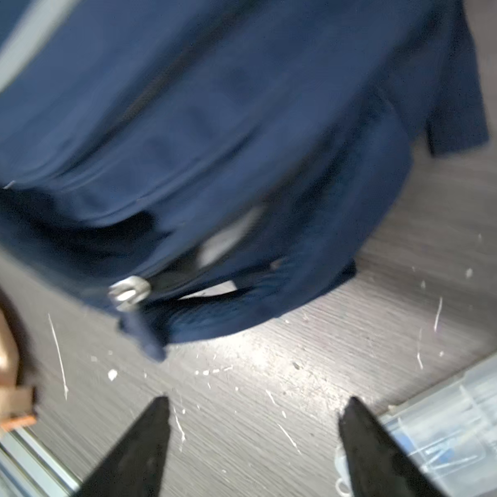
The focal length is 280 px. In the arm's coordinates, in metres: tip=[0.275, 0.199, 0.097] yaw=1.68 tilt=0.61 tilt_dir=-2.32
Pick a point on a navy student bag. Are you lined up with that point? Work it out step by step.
Navy student bag: pixel (174, 147)
Going straight down, the gripper lands at: (315, 334)
Offset right in the picture ≈ -0.037 m
Offset up in the picture ≈ 0.089 m
Picture right, in the arm's axes = (cos(yaw), sin(yaw)) = (cos(1.68), sin(1.68)) = (-0.109, 0.994)
Picture up, in the arm's axes = (-sin(yaw), cos(yaw)) = (-0.994, -0.109)
Move = offset right × picture right + offset up × picture up = -0.037 × (-0.109, 0.994) + 0.089 × (-0.994, -0.109) = (-0.084, -0.046) m
New position = tip + move = (0.275, 0.199) + (-0.084, -0.046) = (0.191, 0.153) m
Distance to move = √((-0.084)² + (-0.046)²) = 0.096 m
Lined up (within 0.02 m)? 0.096 ≥ 0.02, so no
